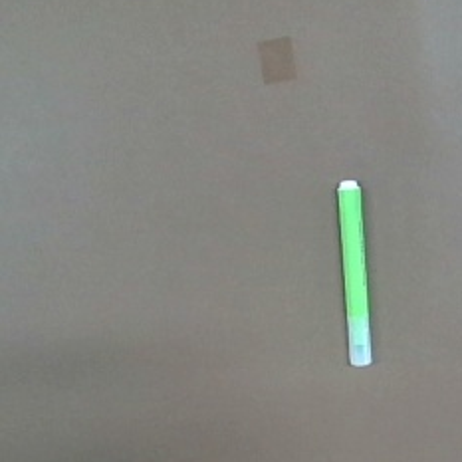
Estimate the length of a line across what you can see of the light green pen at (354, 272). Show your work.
True size ≈ 13.3 cm
Opposite edges: (348, 181), (361, 365)
Size in pixels = √((361 - 348)² + (365 - 181)²) = 184 px
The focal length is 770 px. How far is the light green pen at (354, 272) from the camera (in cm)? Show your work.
Distance from the camera = focal length × true size / size in pixels = 770 × 13.3 / 184 = 55.7 cm
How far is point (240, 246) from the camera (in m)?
0.556
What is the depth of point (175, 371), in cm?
57.0
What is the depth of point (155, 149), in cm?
54.9
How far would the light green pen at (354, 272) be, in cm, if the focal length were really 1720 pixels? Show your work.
Distance from the camera = focal length × true size / size in pixels = 1720 × 13.3 / 184 = 124.3 cm
